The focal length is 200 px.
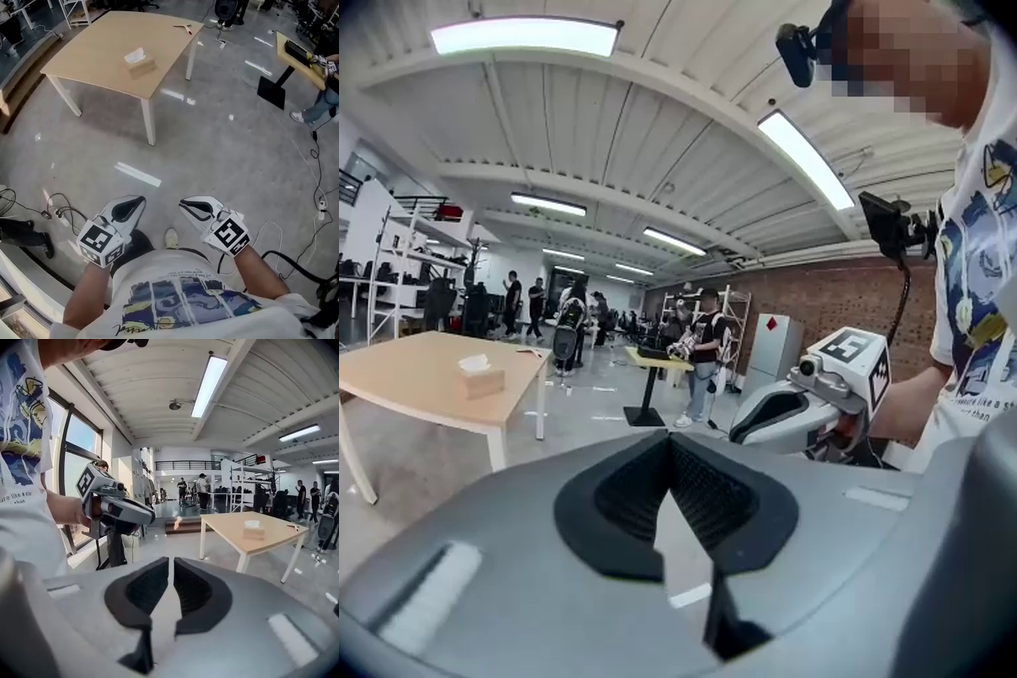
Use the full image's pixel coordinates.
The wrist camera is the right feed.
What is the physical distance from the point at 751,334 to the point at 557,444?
349.3cm

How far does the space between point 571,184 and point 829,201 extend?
10.267 ft

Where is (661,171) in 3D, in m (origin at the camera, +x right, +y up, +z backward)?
(-0.171, 1.982, -1.938)

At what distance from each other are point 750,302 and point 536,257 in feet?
17.975

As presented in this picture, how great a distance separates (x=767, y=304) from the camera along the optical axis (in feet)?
11.398

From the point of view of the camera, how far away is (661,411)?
2.345 m

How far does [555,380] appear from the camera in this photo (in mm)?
2434

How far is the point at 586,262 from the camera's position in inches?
186.70

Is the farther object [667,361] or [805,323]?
[805,323]

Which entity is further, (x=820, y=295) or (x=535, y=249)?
(x=535, y=249)

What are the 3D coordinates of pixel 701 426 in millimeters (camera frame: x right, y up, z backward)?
(266, -974, -2143)

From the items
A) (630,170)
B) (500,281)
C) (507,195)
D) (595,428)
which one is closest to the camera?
(595,428)

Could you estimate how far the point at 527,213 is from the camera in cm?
315.0

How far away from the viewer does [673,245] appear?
4.289 m

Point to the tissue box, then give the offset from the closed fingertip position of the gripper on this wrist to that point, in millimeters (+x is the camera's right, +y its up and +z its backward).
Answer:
(482, 376), offset (-659, -81, -388)

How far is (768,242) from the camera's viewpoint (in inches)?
126.15

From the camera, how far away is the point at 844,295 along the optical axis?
2356 millimetres

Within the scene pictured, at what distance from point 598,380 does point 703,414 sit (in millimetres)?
1658
